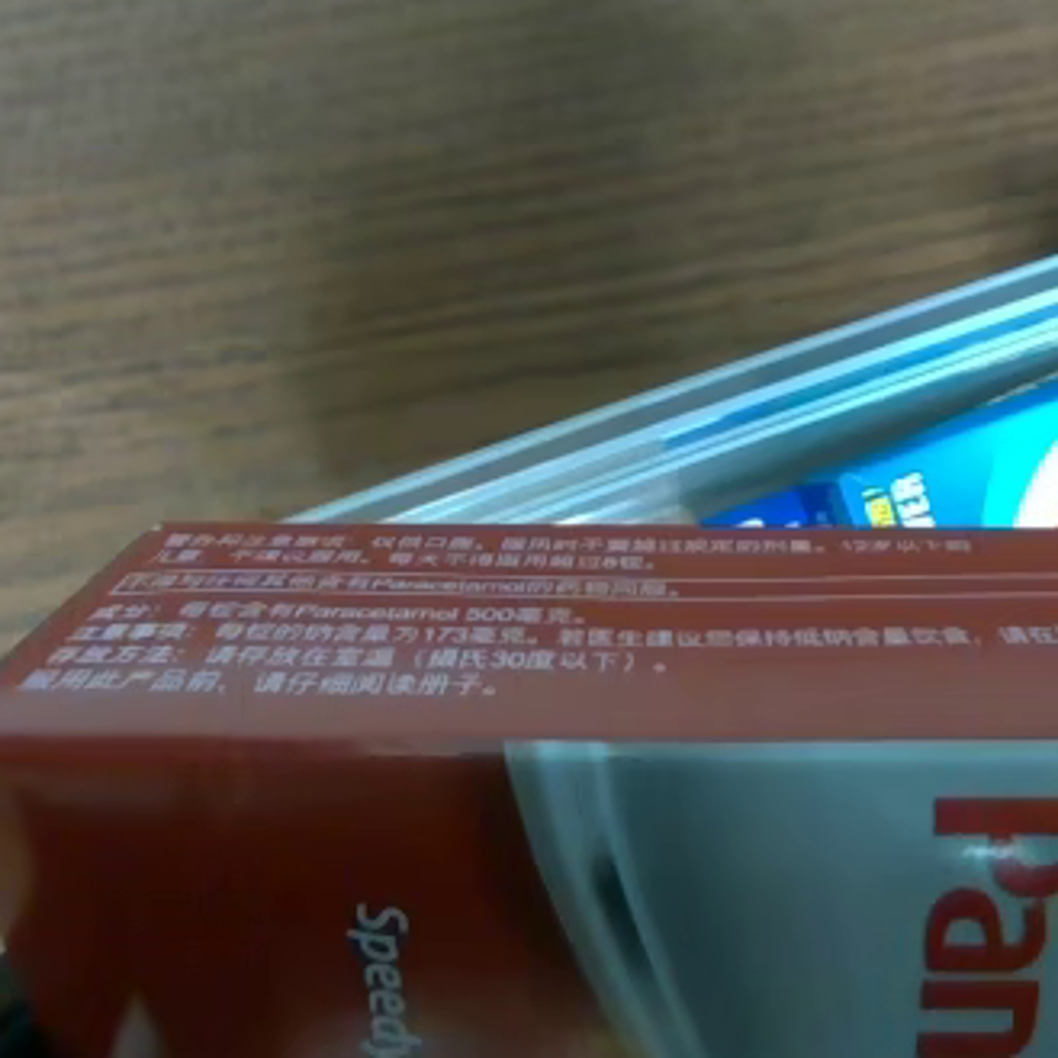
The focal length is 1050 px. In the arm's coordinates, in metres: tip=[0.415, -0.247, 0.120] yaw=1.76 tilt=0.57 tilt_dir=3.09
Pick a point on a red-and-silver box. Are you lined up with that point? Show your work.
Red-and-silver box: at (461, 808)
Where the gripper would land: (676, 890)
Gap right in the image ≈ -0.018 m
Gap up in the image ≈ 0.015 m
Image right, in the arm's axes = (cos(yaw), sin(yaw)) = (cos(1.76), sin(1.76)) = (-0.188, 0.982)
Image up, in the arm's axes = (-sin(yaw), cos(yaw)) = (-0.982, -0.188)
Move = gap right × image right + gap up × image up = -0.018 × (-0.188, 0.982) + 0.015 × (-0.982, -0.188) = (-0.011, -0.020) m
New position = tip + move = (0.415, -0.247) + (-0.011, -0.020) = (0.404, -0.267) m
Length of the move = √((-0.011)² + (-0.020)²) = 0.023 m
Lined up (within 0.02 m)? 0.023 ≥ 0.02, so no
